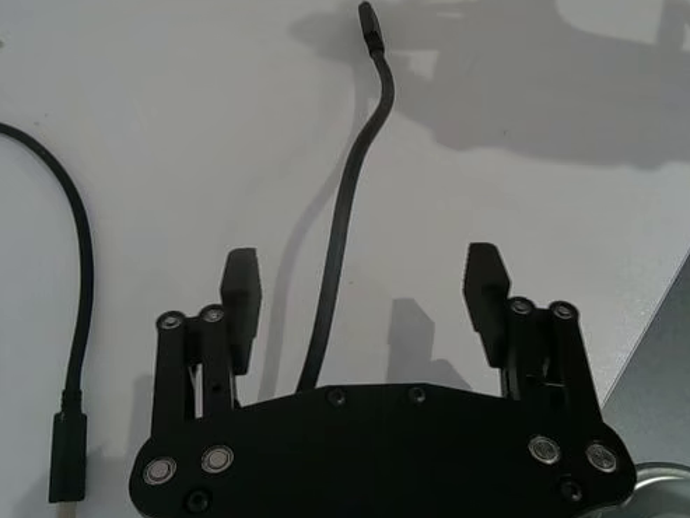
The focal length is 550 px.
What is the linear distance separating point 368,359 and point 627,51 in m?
0.180

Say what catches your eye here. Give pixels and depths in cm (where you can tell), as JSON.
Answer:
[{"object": "counter", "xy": [108, 37], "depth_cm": 28.1}, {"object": "cable", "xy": [346, 199]}]

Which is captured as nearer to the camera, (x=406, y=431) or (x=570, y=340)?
(x=406, y=431)

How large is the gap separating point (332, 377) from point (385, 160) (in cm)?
9.2

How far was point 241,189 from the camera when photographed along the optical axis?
0.233 meters

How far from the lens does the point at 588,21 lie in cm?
25.1

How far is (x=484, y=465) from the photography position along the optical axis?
99 millimetres

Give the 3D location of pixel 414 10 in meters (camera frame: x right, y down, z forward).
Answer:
(0.034, -0.121, 0.264)

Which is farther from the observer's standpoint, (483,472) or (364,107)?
(364,107)

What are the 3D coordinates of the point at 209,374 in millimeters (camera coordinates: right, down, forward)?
(-33, 28, 134)

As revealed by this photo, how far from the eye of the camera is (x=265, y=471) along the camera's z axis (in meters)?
0.099

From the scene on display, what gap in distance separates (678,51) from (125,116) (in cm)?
25.3

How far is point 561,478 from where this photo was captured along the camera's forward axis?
97mm

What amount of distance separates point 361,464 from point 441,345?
0.103m

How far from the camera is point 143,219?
233 millimetres

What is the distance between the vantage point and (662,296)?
198 millimetres

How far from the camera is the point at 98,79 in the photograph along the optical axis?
27.0cm

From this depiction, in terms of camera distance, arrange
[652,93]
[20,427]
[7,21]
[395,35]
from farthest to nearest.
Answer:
[7,21] > [395,35] > [652,93] > [20,427]
